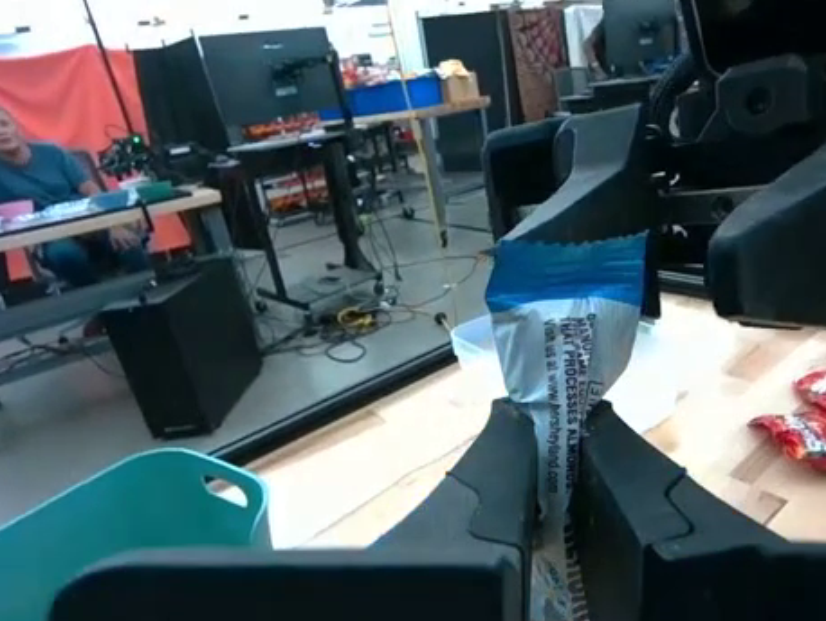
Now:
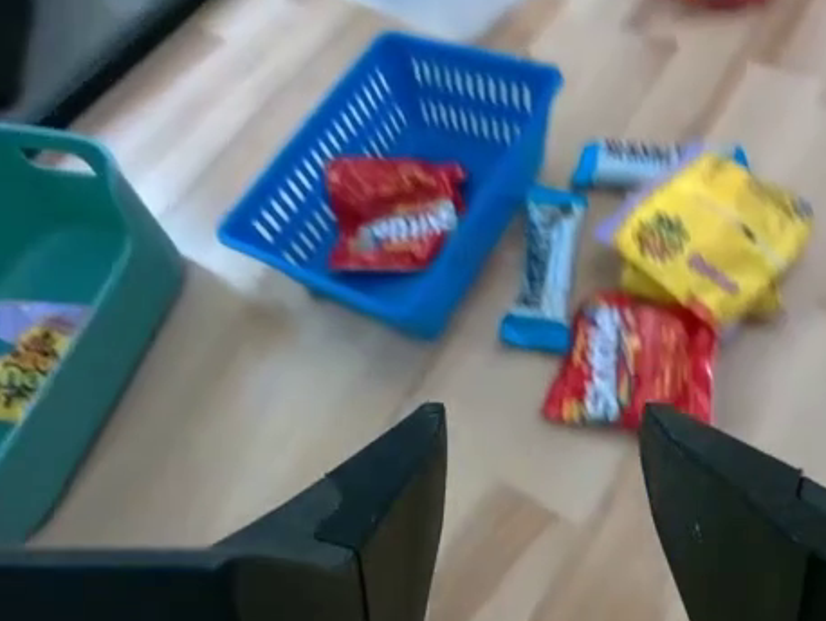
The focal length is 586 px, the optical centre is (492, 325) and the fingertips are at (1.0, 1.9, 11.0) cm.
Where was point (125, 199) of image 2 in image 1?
[259, 531]
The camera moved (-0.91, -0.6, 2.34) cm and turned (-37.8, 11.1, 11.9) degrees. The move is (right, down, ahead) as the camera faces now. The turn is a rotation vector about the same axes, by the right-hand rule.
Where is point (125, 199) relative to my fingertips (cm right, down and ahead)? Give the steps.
Same point in image 1: (259, 531)
Lens distortion: small
Corrected for the turn = (259, 531) rotated by (37.8, -11.1, -11.9) degrees = (134, 193)
Parallax in x = 134 − 125 = 9 px, too small to triangulate
Depth ≈ 27.7 cm
Right of the camera ≈ -17.5 cm
Down from the camera ≈ -6.0 cm
Offset = (right, down, depth) − fingertips = (-17.5, -6.0, 27.7) − (1.0, 1.9, 11.0) = (-18.5, -7.9, 16.7) cm
Is that point where the fingertips would close? no
